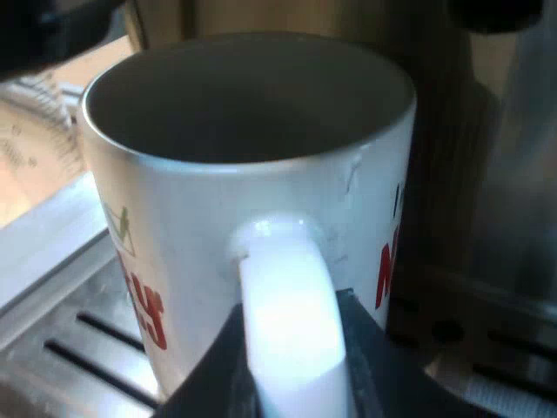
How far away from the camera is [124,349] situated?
7.63 inches

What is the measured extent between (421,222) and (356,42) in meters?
0.07

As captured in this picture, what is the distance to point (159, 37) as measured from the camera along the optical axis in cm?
21.0

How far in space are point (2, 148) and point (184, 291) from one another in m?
0.25

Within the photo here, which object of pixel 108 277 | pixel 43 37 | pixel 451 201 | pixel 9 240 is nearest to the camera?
pixel 43 37

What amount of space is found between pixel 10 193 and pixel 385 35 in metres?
0.33

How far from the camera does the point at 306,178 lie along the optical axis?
11.0 centimetres

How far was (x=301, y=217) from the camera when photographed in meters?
0.11

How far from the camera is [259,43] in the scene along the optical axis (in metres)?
0.16

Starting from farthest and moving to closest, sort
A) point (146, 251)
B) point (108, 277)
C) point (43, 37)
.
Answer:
point (108, 277)
point (43, 37)
point (146, 251)

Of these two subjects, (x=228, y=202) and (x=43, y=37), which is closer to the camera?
(x=228, y=202)

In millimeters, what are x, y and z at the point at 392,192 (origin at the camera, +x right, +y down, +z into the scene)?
(26, -6, 131)

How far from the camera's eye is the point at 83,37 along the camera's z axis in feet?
0.53

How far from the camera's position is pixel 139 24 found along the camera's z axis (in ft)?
0.69

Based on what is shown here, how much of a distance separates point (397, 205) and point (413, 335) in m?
0.07

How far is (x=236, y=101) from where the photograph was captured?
169 millimetres

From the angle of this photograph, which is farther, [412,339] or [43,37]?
[412,339]

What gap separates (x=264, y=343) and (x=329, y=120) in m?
0.10

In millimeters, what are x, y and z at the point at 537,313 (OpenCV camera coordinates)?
(88, 33, 188)

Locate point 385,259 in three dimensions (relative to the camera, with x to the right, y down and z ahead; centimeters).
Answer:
(2.7, 1.1, 14.3)

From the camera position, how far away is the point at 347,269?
0.13m

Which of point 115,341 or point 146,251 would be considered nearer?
point 146,251
